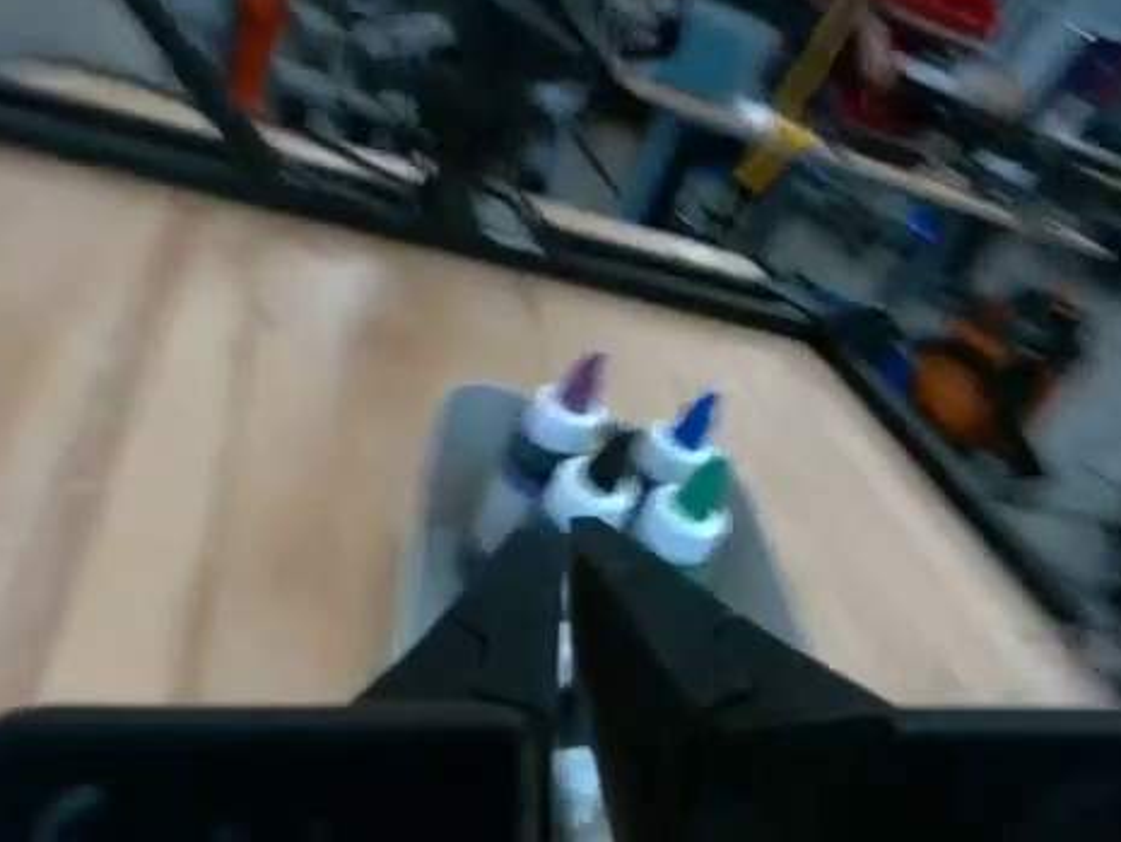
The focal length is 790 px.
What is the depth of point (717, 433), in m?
0.534
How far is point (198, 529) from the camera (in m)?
0.323
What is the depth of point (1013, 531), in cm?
52.7
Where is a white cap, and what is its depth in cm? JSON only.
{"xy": [683, 539], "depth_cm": 26.8}
